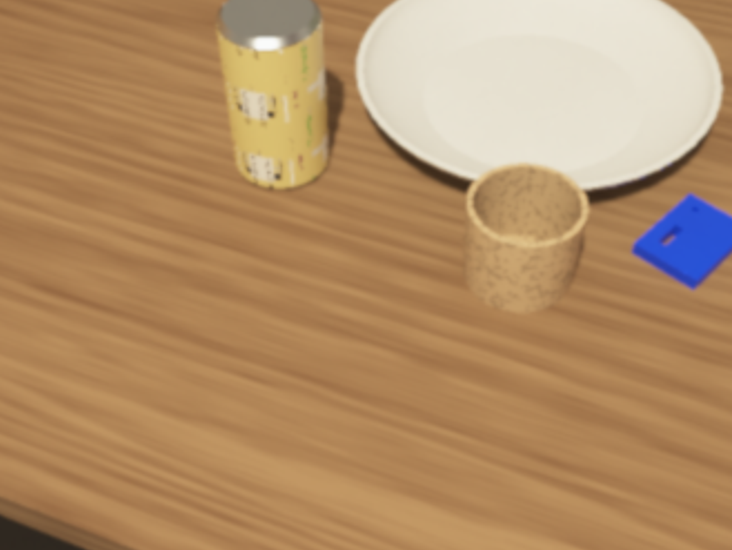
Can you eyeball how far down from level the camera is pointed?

47°.

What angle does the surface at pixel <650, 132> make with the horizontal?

24°.

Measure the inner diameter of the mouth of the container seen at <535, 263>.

0.07 metres.

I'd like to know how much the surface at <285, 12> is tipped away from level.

0°.

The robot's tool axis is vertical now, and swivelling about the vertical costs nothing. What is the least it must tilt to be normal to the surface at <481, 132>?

0°.

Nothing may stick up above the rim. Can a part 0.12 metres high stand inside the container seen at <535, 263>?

Nope.

